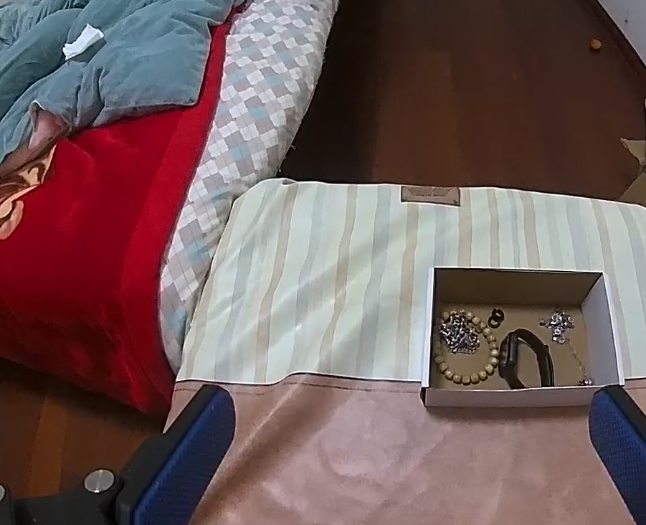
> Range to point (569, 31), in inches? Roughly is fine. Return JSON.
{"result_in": 58}
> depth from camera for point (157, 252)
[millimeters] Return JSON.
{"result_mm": 510}
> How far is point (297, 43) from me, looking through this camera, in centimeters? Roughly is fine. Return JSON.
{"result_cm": 80}
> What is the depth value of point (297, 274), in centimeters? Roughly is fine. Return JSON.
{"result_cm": 51}
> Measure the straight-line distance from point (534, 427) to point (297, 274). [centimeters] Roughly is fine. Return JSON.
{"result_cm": 31}
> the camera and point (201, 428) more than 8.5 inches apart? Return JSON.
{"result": false}
